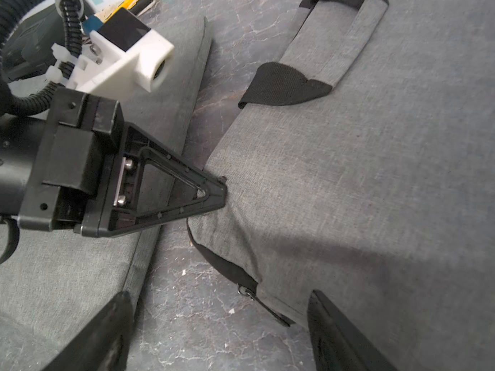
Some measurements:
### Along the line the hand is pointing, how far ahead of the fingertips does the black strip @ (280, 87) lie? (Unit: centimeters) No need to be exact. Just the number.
15

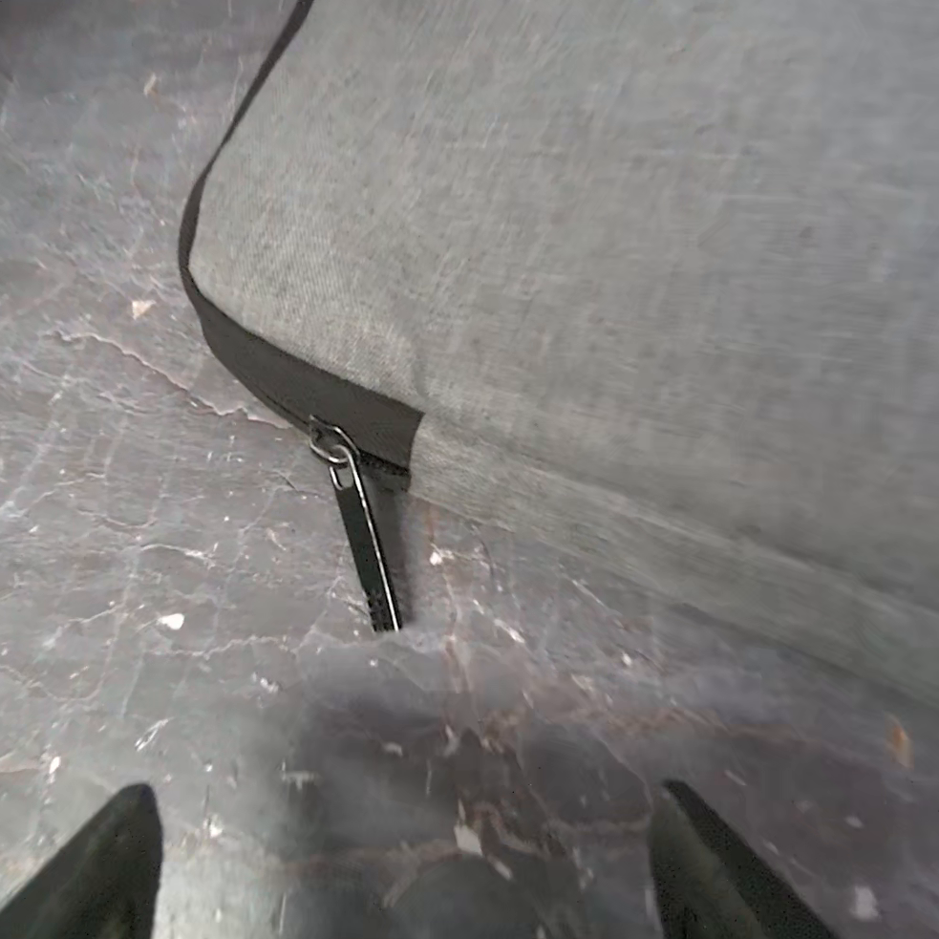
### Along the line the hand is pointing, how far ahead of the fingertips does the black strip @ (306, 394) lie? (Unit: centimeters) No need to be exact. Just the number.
6

